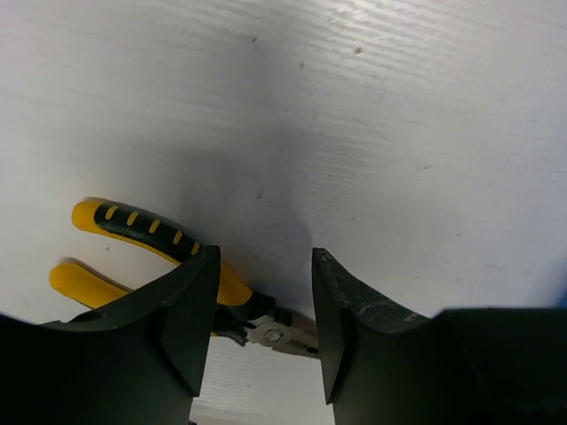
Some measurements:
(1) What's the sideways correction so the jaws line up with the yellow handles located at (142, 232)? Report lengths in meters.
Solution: Left 0.051 m
